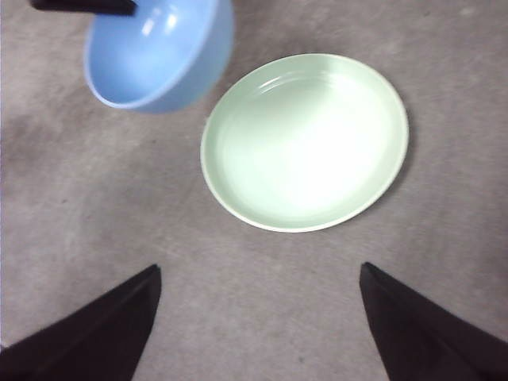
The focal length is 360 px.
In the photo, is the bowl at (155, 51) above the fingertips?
Yes
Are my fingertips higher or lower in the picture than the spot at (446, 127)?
Lower
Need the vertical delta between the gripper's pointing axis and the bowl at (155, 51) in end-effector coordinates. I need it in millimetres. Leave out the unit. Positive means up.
70
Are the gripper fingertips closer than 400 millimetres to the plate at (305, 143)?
Yes
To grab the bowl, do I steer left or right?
left
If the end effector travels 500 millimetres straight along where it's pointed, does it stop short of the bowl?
No
